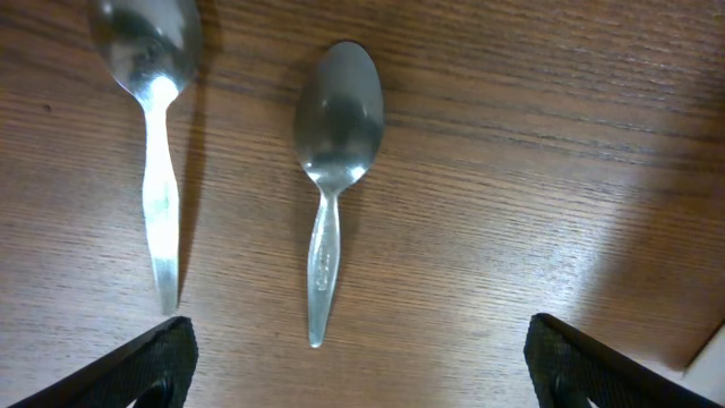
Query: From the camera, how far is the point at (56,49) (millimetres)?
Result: 115 mm from the camera.
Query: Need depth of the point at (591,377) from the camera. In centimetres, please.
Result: Estimated at 7.0 cm.
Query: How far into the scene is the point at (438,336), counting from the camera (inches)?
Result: Around 6.8 in.
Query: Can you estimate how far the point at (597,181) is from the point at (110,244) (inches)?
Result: roughly 7.6 in
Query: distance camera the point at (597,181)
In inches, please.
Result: The camera is 5.4 in from the point at (597,181).
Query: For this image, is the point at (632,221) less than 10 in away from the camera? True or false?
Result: true
